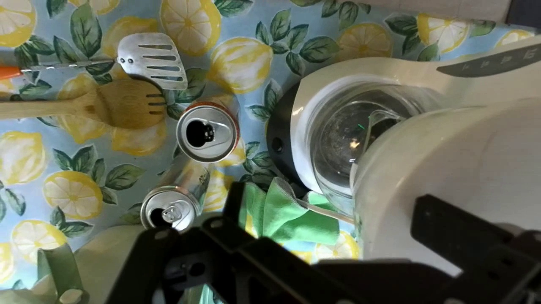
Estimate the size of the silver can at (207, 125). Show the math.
Real size ≈ 5.9 cm
Edge pixels: (207, 97), (209, 163)
Size in the image = √((209 − 207)² + (163 − 97)²) = 66 px
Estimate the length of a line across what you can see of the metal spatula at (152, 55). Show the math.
Real size ≈ 6.0 cm
Edge pixels: (152, 33), (152, 81)
Size in the image = 81 − 33 = 48 px
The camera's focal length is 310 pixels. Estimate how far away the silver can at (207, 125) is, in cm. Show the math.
Distance from the camera = focal length × real size ÷ size in the image = 310 × 5.9 ÷ 66 = 27.7 cm
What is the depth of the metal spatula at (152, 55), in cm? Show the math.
Distance from the camera = focal length × real size ÷ size in the image = 310 × 6.0 ÷ 48 = 38.8 cm
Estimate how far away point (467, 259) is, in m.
0.09
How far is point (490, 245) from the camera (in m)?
0.09
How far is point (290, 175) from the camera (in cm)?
42.8
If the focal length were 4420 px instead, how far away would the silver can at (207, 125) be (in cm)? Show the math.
Distance from the camera = focal length × real size ÷ size in the image = 4420 × 5.9 ÷ 66 = 395.1 cm
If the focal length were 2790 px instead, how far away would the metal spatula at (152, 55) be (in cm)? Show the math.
Distance from the camera = focal length × real size ÷ size in the image = 2790 × 6.0 ÷ 48 = 348.8 cm
